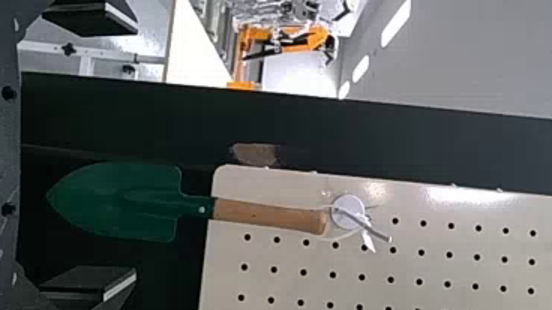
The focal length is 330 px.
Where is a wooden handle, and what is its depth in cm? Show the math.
Pixel: (236, 211)
Edge pixels: (214, 207), (326, 223)
Size in pixels = sqrt((326 - 214)**2 + (223 - 207)**2) = 113 px
Real size ~ 9.1 cm
Distance = focal length * real size / size in pixels = 330 * 9.1 / 113 = 26.6 cm
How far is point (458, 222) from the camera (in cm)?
32.8
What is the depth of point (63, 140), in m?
0.38
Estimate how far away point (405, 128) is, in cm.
38.8
